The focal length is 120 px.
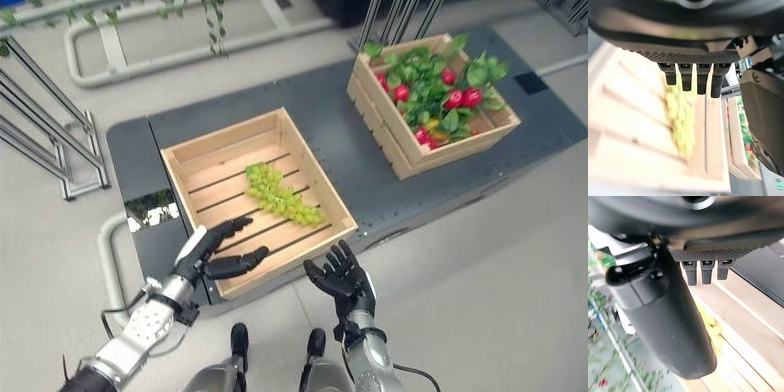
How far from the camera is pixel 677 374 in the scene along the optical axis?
0.086 m

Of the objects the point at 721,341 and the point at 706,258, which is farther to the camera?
the point at 721,341

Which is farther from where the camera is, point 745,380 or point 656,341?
point 745,380

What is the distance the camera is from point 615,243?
2.05 inches

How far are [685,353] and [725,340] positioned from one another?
323mm

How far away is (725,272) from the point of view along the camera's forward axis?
0.147 m

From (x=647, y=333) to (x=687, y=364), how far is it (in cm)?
3.8

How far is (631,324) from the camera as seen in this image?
0.217ft

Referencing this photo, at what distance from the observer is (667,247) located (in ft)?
0.192

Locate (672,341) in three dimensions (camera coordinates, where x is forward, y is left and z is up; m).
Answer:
(0.070, 0.008, -0.027)

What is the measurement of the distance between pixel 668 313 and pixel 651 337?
1.8 cm

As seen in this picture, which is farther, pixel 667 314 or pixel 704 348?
pixel 704 348

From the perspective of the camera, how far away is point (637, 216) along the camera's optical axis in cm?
4.1

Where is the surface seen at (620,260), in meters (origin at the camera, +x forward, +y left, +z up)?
(0.054, 0.028, 0.015)

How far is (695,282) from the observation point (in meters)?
0.182

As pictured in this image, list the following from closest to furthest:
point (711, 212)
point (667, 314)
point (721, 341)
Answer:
point (711, 212) → point (667, 314) → point (721, 341)

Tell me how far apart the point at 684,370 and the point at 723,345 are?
0.333 m

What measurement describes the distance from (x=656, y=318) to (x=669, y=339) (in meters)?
0.016

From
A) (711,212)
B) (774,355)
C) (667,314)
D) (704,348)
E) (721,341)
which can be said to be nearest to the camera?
(711,212)

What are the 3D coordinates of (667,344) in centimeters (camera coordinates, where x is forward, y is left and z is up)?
(7.0, 1.1, -2.9)

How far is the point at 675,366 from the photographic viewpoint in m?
0.079

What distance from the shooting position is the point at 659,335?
66 millimetres
